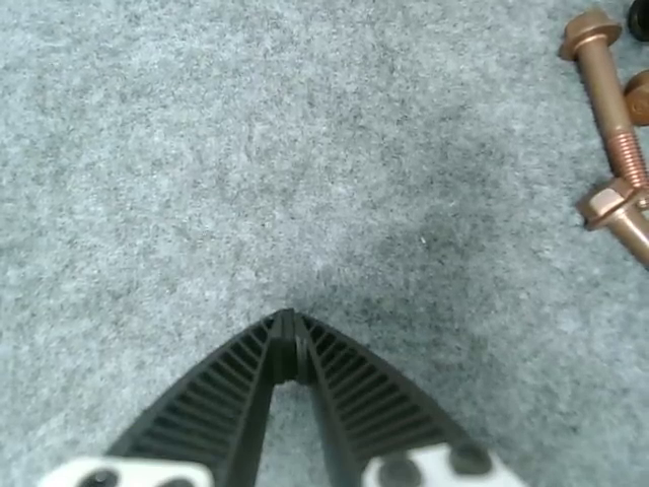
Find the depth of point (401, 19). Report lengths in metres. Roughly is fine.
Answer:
0.19 metres
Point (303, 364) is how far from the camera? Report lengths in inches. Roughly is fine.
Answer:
5 inches
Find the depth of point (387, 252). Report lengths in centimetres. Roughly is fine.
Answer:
16 centimetres
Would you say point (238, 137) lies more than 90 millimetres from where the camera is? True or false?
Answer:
true
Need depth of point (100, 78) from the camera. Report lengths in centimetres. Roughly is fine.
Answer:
18 centimetres
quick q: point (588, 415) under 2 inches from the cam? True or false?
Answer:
false
